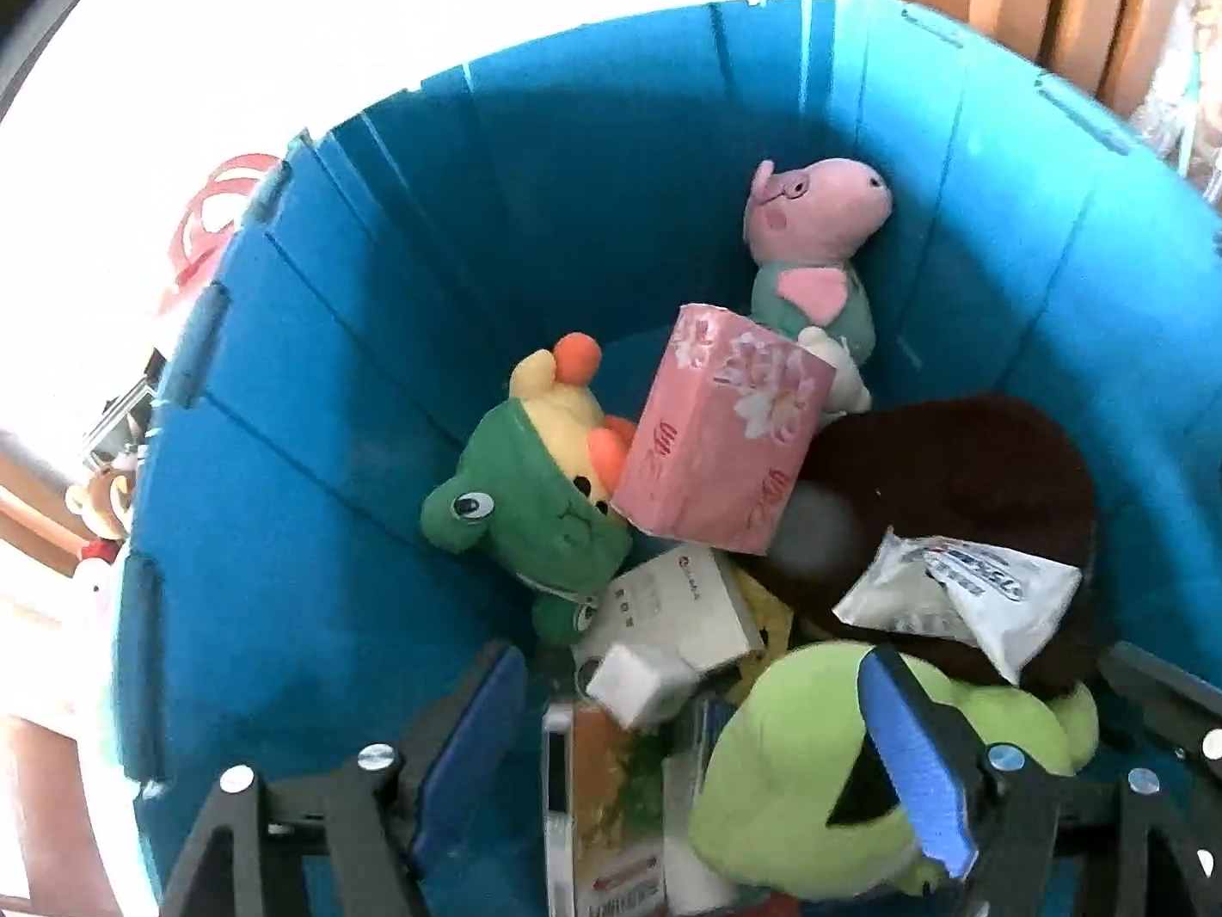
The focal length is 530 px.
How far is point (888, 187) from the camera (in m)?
0.278
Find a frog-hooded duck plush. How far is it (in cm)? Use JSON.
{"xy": [542, 462], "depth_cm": 25.6}
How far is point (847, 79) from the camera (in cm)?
24.9
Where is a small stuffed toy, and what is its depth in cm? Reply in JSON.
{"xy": [809, 221], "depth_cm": 31.6}
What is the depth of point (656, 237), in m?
0.366
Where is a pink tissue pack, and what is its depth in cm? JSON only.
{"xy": [728, 423], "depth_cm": 25.6}
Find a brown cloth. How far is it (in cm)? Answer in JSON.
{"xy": [981, 470], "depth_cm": 24.0}
